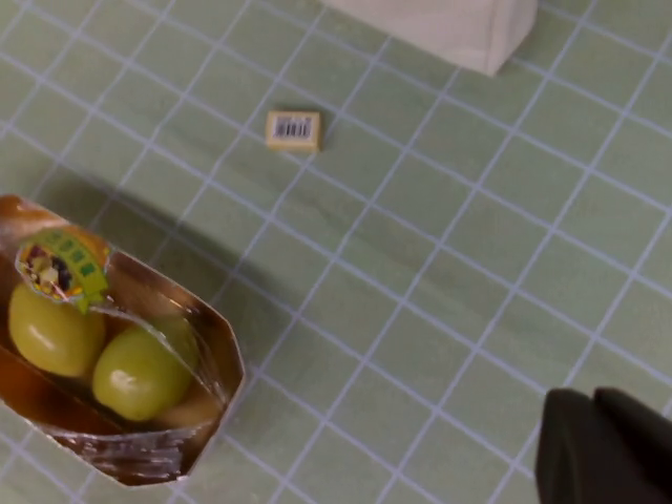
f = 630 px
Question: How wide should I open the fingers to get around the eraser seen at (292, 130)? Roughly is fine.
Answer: 3cm

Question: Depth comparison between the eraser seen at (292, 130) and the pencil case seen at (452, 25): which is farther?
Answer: the eraser

